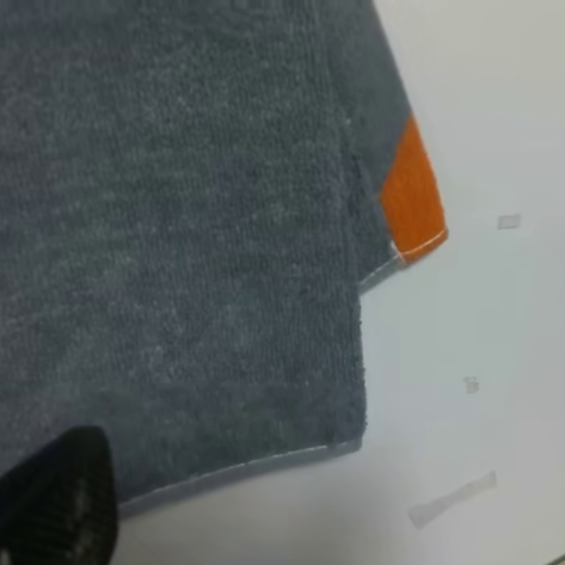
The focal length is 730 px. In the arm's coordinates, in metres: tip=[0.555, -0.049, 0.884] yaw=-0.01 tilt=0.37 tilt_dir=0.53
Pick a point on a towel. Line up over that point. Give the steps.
Towel: at (174, 239)
Where the gripper would land: (235, 295)
Error right in the image ~ -0.019 m
Error up in the image ~ 0.020 m
Image right, in the arm's axes = (cos(yaw), sin(yaw)) = (cos(-0.01), sin(-0.01)) = (1.000, -0.010)
Image up, in the arm's axes = (-sin(yaw), cos(yaw)) = (0.010, 1.000)
Move = error right * image right + error up * image up = -0.019 * (1.000, -0.010) + 0.020 * (0.010, 1.000) = (-0.019, 0.020) m
Goal = tip + move = (0.555, -0.049) + (-0.019, 0.020) = (0.536, -0.029) m
Length of the move = sqrt((-0.019)**2 + 0.020**2) = 0.028 m
Lined up before moving (within 0.02 m)? 0.028 >= 0.02, so no
